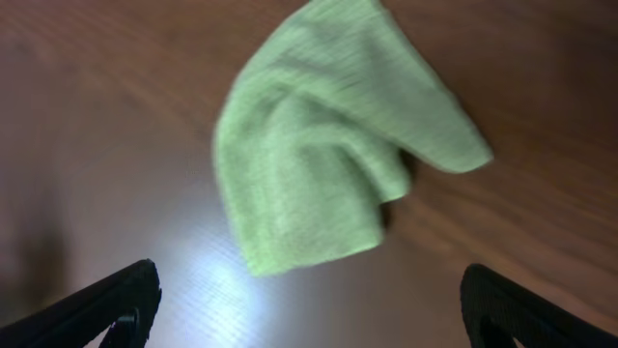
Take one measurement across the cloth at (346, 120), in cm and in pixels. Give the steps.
True span ~ 20.7 cm
Endpoints: (227, 210), (425, 62)
Span in pixels = sqrt((425 - 227)**2 + (210 - 62)**2) = 247 px
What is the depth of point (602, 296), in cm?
23.0
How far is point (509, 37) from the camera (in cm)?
24.4
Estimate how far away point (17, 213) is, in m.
0.314
